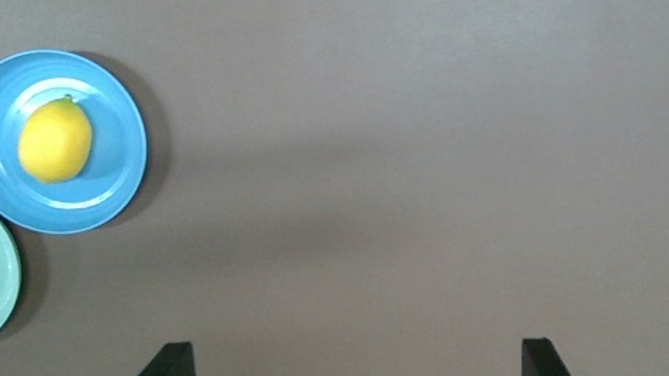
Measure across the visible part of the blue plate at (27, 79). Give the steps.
Real size ≈ 19.8 cm
Edges: (53, 50), (53, 233)
Size in the image = 233 − 50 = 183 px
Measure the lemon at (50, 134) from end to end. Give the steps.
Real size ≈ 7.6 cm
Edges: (37, 107), (72, 177)
Size in the image = √((72 − 37)² + (177 − 107)²) = 78 px
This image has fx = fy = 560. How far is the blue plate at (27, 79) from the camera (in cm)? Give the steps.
Depth = focal length × real size / size in the image = 560 × 19.8 / 183 = 60.6 cm
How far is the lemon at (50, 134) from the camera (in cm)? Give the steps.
Depth = focal length × real size / size in the image = 560 × 7.6 / 78 = 54.6 cm
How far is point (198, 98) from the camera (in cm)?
60.1
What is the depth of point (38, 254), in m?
0.627
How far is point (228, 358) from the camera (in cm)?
64.4
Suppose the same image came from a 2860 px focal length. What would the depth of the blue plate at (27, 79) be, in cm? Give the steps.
Depth = focal length × real size / size in the image = 2860 × 19.8 / 183 = 309.4 cm
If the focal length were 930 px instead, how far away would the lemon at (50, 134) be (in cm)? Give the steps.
Depth = focal length × real size / size in the image = 930 × 7.6 / 78 = 90.6 cm
